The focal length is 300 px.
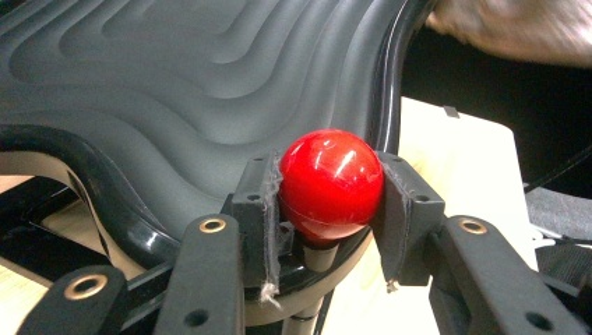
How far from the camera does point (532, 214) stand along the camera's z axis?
1216 mm

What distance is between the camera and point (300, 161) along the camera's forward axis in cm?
9.0

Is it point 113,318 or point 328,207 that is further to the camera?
point 328,207

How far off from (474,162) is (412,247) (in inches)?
14.69

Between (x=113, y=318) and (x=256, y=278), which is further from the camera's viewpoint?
(x=256, y=278)

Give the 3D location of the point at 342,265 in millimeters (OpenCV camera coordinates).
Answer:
(18, 38, 117)

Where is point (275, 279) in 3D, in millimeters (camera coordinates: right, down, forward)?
(-6, 31, 83)

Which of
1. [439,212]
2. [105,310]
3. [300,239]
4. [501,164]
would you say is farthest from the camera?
[501,164]

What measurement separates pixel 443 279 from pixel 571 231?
151.0cm

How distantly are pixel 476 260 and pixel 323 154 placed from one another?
46mm

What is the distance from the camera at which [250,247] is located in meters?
0.08

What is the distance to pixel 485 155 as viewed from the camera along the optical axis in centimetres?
40.9

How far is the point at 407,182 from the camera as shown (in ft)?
0.28

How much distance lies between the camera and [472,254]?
0.06 meters

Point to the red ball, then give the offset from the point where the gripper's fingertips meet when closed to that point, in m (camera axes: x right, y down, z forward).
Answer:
(331, 186), offset (0.000, -0.002, -0.030)

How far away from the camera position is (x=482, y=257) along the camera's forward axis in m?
0.06

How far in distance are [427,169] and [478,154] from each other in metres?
0.10

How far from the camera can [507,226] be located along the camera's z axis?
296mm
